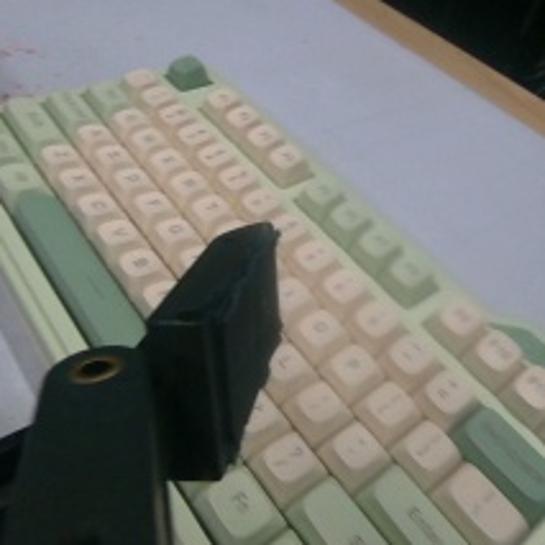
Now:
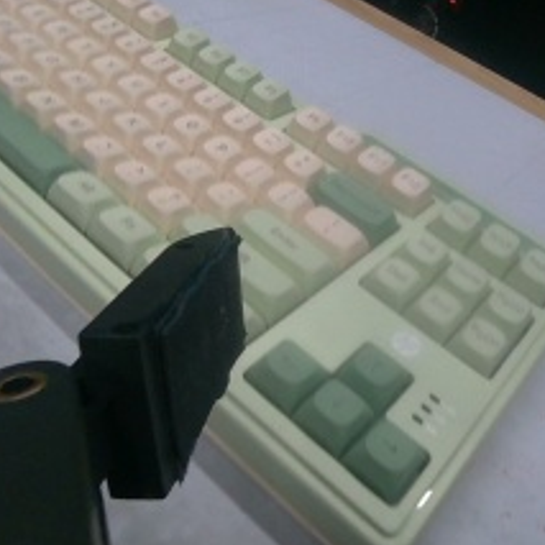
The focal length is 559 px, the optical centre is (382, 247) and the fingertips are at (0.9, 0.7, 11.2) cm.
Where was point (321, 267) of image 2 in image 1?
out of view
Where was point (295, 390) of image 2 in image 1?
out of view
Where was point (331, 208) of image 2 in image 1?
[481, 469]
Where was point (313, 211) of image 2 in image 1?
[460, 473]
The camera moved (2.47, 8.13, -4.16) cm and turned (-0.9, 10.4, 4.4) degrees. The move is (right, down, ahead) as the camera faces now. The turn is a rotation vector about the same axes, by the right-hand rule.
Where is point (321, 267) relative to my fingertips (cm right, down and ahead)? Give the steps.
Same point in image 1: out of view, so can't triangulate
Depth by eye ≈ 19.8 cm
Right of the camera = (x − centre x) × depth / focal length = (321 − 382) × 19.8 / 559 = -2.2 cm
Down from the camera = (y − centre y) × depth / focal length = (267 − 247) × 19.8 / 559 = 0.7 cm
Offset = (right, down, depth) − fingertips = (-2.2, 0.7, 19.8) − (0.9, 0.7, 11.2) = (-3.1, 0.0, 8.6) cm
Between the fingers? no
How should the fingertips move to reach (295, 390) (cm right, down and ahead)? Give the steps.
Same point in image 1: out of view, so can't triangulate
Depth by eye ≈ 16.1 cm
Right of the camera = (x − centre x) × depth / focal length = (295 − 382) × 16.1 / 559 = -2.5 cm
Down from the camera = (y − centre y) × depth / focal length = (390 − 247) × 16.1 / 559 = 4.1 cm
Offset = (right, down, depth) − fingertips = (-2.5, 4.1, 16.1) − (0.9, 0.7, 11.2) = (-3.4, 3.4, 4.9) cm
Between the fingers? no
